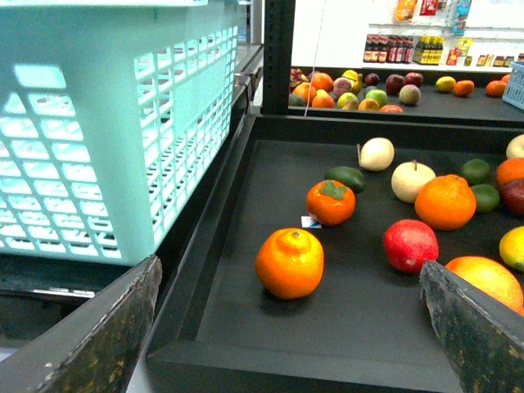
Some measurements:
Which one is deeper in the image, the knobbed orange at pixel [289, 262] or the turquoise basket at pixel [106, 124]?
The knobbed orange.
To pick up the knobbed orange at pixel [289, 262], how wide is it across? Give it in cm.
Around 9.8 cm.
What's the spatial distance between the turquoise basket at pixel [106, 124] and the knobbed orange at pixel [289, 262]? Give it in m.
Around 0.290 m.
